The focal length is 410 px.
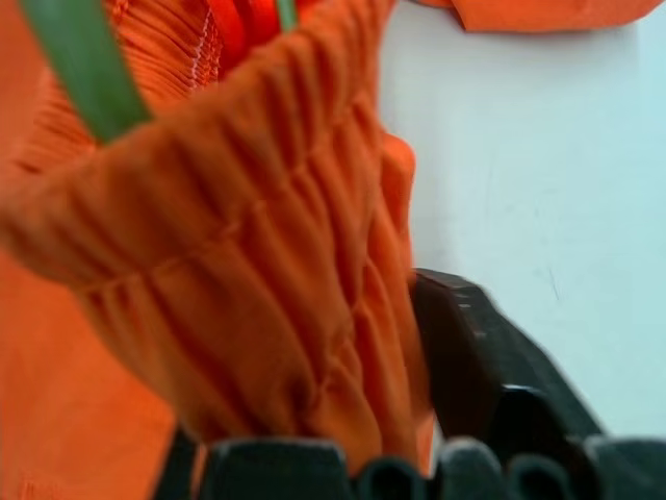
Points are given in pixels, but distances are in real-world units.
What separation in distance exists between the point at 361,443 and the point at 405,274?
3.2cm

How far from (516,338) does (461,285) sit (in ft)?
0.045

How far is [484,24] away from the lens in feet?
0.621

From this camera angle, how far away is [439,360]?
72mm

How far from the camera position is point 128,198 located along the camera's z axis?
0.058 metres

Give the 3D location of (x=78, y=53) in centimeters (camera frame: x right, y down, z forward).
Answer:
(-3.7, -2.9, 6.1)

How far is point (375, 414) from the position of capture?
64mm

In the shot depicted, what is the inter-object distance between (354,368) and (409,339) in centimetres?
1.6

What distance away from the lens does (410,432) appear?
0.067m

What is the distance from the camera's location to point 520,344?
2.56 inches

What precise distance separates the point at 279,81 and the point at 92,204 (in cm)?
3.3

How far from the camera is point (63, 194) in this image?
0.190 feet

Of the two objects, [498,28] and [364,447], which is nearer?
[364,447]

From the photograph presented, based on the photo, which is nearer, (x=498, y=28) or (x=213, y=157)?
(x=213, y=157)

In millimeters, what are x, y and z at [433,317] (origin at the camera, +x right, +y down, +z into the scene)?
(19, 12, 75)

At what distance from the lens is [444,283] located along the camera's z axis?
0.077 metres

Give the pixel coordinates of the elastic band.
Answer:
[245,156]
